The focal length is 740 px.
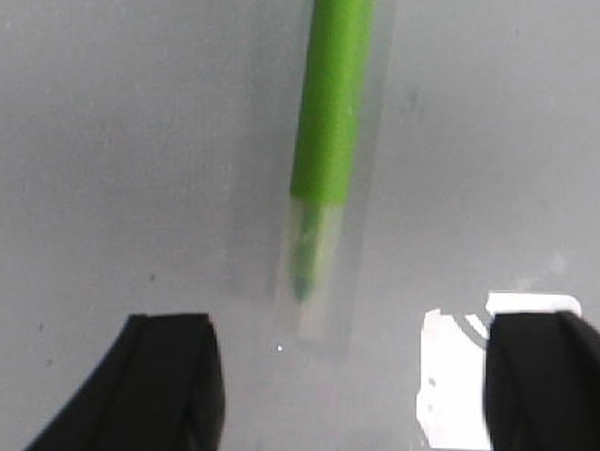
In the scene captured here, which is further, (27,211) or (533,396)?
(27,211)

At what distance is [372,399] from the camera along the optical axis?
0.21 metres

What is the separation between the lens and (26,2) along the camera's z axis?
0.21m

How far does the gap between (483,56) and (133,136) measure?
0.327ft

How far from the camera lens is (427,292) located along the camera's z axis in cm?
20.7

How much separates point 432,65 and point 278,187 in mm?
54

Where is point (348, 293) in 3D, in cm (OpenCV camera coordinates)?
(1.4, 1.9, 20.9)

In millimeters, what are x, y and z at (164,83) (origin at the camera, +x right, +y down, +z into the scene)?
(-38, -40, 206)

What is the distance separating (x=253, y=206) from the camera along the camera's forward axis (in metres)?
0.21

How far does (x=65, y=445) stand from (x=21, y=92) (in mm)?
147

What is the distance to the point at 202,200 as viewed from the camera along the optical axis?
0.21 m

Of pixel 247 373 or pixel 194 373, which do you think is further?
pixel 247 373

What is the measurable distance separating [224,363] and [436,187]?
0.08 metres

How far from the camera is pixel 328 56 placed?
7.66 inches

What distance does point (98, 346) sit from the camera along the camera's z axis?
216mm

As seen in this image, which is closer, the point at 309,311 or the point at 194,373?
the point at 194,373

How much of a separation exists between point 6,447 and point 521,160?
0.545ft

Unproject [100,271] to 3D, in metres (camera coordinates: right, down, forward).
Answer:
(-0.056, 0.013, 0.214)

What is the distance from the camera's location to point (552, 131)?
200 mm

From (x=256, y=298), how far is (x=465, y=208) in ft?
0.21

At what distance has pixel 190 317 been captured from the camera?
11.1 cm
